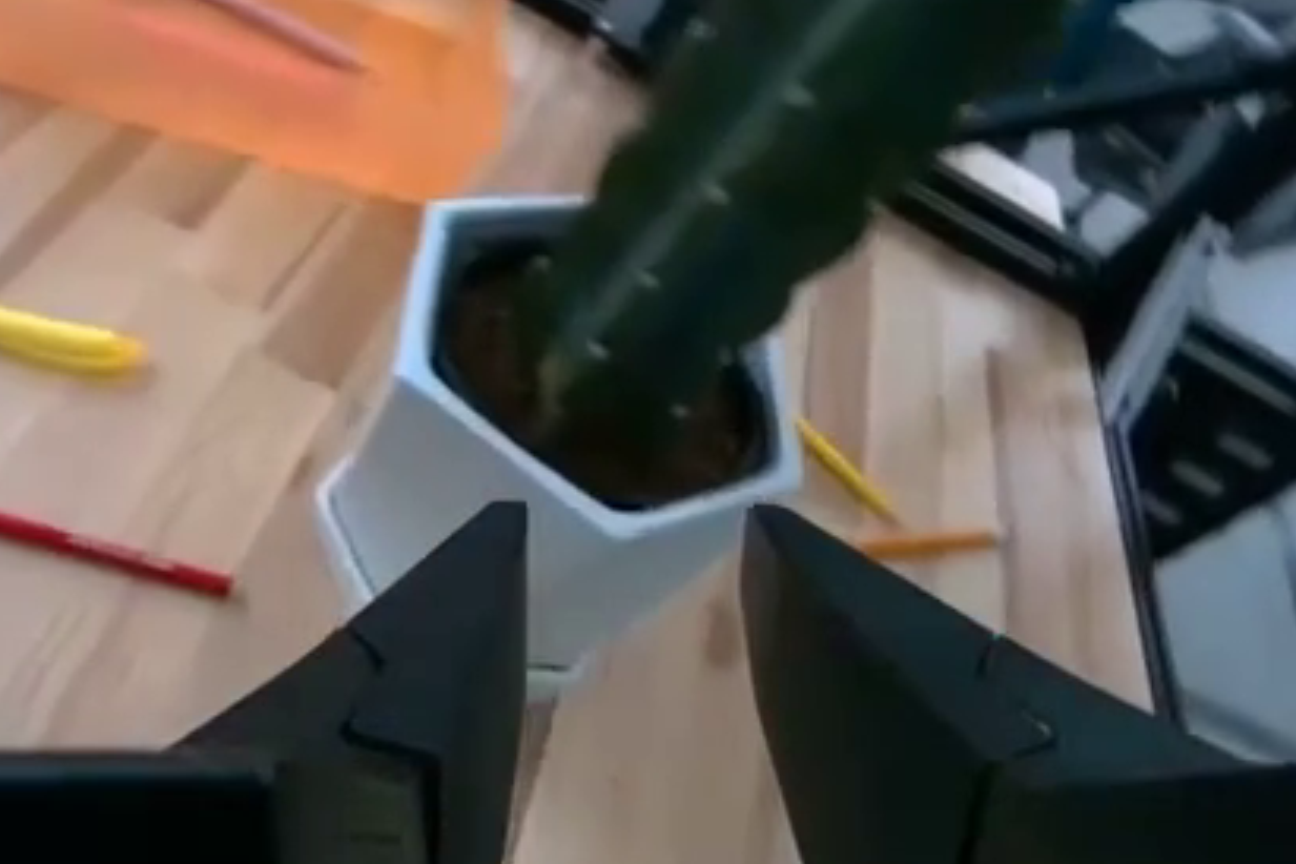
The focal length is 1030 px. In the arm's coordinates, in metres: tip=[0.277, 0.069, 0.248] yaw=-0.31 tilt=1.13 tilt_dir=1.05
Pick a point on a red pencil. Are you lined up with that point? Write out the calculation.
Red pencil: pixel (1, 525)
Going straight down, the gripper lands: below the picture
Gap right in the picture ≈ -0.106 m
Gap up in the picture ≈ 0.134 m
Picture right, in the arm's axes = (cos(yaw), sin(yaw)) = (cos(-0.31), sin(-0.31)) = (0.952, -0.305)
Picture up, in the arm's axes = (-sin(yaw), cos(yaw)) = (0.305, 0.952)
Move = gap right × picture right + gap up × picture up = -0.106 × (0.952, -0.305) + 0.134 × (0.305, 0.952) = (-0.060, 0.160) m
Target = tip + move = (0.277, 0.069) + (-0.060, 0.160) = (0.217, 0.229) m
Length of the move = √((-0.060)² + 0.160²) = 0.171 m
Lined up (within 0.02 m)? 0.171 ≥ 0.02, so no
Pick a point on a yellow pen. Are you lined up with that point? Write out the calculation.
Yellow pen: pixel (70, 348)
Going straight down, the gripper lands: below the picture
Gap right in the picture ≈ -0.108 m
Gap up in the picture ≈ 0.213 m
Picture right, in the arm's axes = (cos(yaw), sin(yaw)) = (cos(-0.31), sin(-0.31)) = (0.952, -0.305)
Picture up, in the arm's axes = (-sin(yaw), cos(yaw)) = (0.305, 0.952)
Move = gap right × picture right + gap up × picture up = -0.108 × (0.952, -0.305) + 0.213 × (0.305, 0.952) = (-0.038, 0.236) m
Target = tip + move = (0.277, 0.069) + (-0.038, 0.236) = (0.239, 0.305) m
Length of the move = √((-0.038)² + 0.236²) = 0.239 m
Lined up (within 0.02 m)? 0.239 ≥ 0.02, so no
